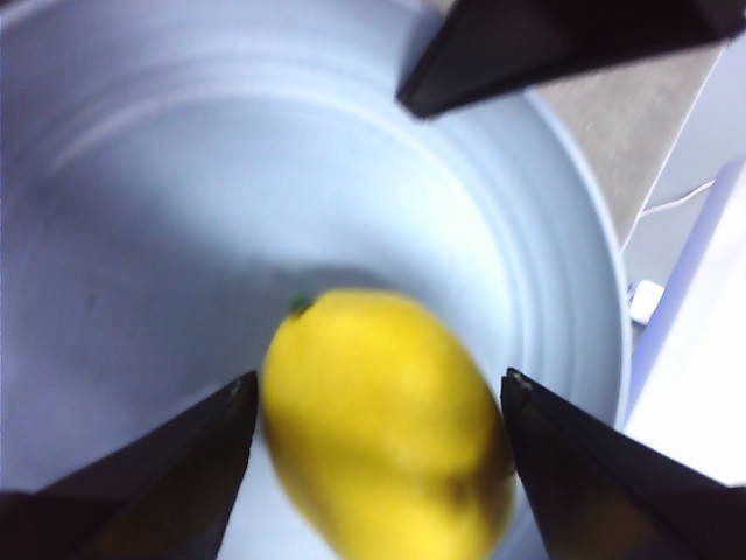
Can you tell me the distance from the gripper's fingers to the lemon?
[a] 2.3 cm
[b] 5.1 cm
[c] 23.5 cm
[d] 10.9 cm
a
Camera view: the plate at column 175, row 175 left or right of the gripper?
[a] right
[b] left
b
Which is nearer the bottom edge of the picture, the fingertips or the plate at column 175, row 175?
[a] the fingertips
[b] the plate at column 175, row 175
a
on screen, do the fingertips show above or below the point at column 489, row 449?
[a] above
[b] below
a
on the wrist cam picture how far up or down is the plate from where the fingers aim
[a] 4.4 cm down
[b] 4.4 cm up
b
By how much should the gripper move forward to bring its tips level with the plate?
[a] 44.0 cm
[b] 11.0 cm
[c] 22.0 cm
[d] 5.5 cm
d
